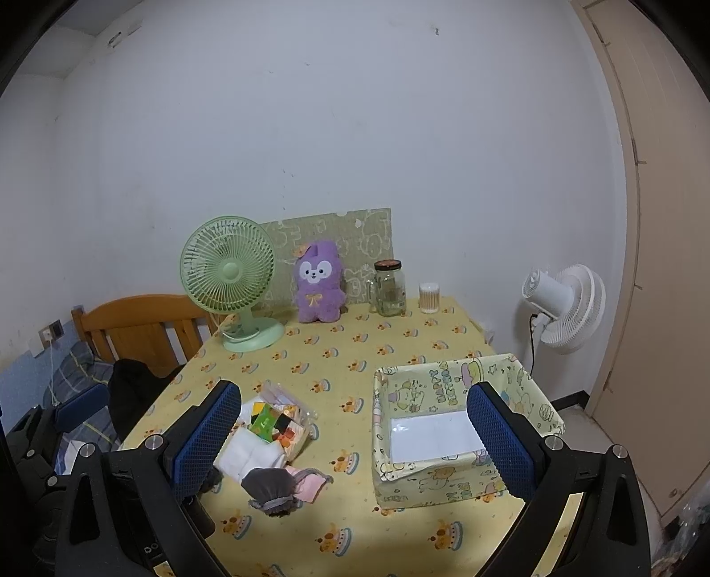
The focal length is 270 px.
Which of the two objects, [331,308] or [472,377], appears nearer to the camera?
[472,377]

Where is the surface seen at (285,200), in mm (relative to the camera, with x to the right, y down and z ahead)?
(-201, -258, 759)

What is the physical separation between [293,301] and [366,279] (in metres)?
0.239

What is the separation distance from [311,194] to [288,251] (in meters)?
0.180

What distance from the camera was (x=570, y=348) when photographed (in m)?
0.608

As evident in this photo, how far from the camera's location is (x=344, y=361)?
55.0 cm

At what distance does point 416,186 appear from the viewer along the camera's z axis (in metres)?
0.749

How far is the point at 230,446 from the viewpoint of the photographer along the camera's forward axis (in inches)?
11.77

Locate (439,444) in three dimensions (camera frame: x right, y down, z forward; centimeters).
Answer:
(11.2, 20.3, 30.6)

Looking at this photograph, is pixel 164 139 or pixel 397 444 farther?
pixel 164 139

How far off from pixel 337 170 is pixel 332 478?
731 millimetres

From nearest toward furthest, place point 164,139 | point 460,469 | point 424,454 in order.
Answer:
point 460,469, point 424,454, point 164,139

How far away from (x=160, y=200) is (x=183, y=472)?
38.85 inches

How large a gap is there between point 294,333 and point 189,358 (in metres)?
0.530

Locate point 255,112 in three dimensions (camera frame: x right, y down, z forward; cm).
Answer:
(-29.9, -53.9, 66.9)

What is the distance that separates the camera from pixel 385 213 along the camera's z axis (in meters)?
0.775

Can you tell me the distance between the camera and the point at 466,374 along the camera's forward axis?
33.5 centimetres

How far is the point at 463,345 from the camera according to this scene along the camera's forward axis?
1.801 ft

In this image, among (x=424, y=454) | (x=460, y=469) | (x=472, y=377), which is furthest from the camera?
(x=472, y=377)

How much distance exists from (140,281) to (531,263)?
56.53 inches

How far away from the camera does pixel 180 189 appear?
73.0 centimetres

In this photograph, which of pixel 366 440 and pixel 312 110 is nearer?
pixel 366 440

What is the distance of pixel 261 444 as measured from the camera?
296mm
